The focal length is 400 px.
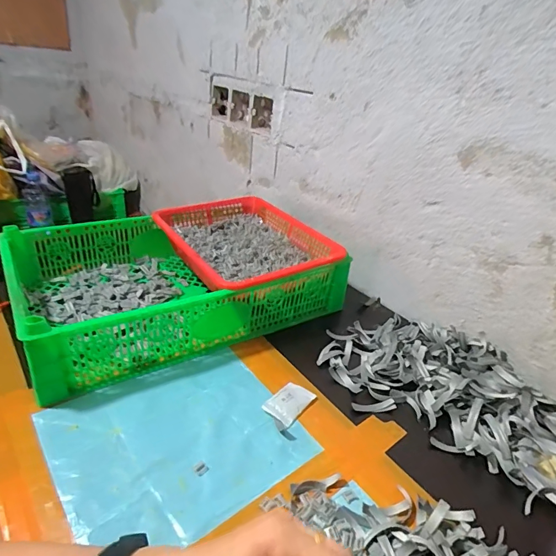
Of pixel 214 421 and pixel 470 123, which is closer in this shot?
pixel 214 421

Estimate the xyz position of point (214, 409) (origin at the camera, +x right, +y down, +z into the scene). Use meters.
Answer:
(-0.075, 0.154, 0.473)

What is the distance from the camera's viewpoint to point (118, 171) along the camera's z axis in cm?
140.9

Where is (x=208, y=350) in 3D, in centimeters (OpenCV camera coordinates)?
(-9.8, 10.3, 57.3)

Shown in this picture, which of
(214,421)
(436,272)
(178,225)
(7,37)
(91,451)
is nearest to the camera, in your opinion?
(91,451)

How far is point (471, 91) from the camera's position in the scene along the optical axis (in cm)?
54.0

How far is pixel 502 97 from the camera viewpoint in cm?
51.5

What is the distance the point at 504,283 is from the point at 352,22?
0.472 metres

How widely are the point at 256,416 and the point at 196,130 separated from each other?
0.833 meters

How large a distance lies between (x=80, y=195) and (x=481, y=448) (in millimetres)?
1318

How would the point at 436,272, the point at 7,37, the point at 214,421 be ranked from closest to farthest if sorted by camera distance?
the point at 214,421, the point at 436,272, the point at 7,37

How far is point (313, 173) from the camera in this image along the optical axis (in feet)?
2.673

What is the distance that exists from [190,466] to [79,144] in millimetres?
1256

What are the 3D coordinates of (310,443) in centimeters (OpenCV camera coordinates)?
(3.6, 18.4, 44.9)

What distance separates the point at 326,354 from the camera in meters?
0.577

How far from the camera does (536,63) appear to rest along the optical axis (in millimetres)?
477

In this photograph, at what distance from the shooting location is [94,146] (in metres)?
1.399

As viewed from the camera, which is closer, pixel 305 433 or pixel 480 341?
pixel 305 433

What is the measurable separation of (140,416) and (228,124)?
77.1 centimetres

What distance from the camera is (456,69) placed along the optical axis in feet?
1.799

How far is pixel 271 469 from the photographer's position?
0.417 metres

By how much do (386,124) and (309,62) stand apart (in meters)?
0.205

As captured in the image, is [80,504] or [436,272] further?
[436,272]
